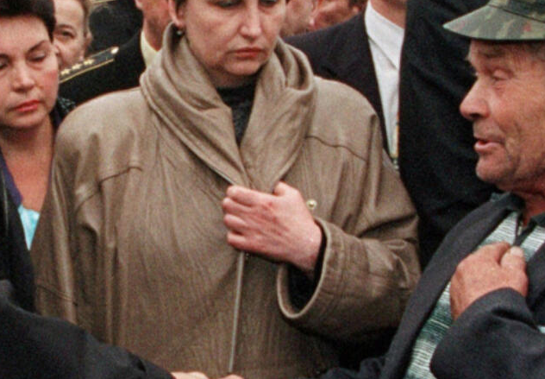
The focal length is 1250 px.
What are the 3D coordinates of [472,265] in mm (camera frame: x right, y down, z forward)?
(400, 152, 2514)

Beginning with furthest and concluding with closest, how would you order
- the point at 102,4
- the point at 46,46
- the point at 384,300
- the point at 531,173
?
the point at 102,4
the point at 46,46
the point at 384,300
the point at 531,173

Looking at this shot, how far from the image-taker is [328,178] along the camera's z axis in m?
3.31

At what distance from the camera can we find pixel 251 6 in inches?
132

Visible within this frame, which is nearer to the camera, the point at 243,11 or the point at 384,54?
the point at 243,11

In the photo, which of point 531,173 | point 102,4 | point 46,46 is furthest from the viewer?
point 102,4

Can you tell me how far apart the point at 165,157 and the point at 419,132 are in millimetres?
672

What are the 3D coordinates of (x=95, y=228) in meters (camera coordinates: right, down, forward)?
(-0.46, 0.10, 3.21)

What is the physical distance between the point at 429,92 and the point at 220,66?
0.56 m

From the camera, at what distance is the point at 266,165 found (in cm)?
326

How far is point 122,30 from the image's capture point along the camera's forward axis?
21.2 feet

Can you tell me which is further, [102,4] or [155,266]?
[102,4]

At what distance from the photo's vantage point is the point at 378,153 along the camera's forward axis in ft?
11.2

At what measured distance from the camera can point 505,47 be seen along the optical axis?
2.55m

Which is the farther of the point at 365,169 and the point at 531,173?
the point at 365,169

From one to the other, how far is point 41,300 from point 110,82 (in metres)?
1.63

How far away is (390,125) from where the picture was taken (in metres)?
4.17

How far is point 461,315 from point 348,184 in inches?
38.5

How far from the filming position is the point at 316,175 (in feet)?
10.9

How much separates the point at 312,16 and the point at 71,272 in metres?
3.93

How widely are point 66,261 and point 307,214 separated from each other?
25.4 inches

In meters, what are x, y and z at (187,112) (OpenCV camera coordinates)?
(-0.22, -0.20, 3.27)

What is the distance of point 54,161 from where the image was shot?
10.9 ft
